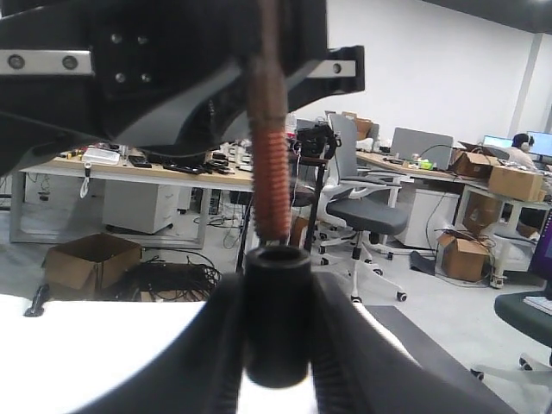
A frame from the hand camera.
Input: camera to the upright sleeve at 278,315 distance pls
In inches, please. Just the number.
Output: 4.1
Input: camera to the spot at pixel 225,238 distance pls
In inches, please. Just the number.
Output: 124.8
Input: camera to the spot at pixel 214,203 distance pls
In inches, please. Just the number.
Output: 137.9
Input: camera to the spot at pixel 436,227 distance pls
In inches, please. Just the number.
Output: 142.5
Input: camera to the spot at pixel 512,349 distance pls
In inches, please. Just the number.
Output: 87.6
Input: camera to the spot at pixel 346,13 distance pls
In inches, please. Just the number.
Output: 177.2
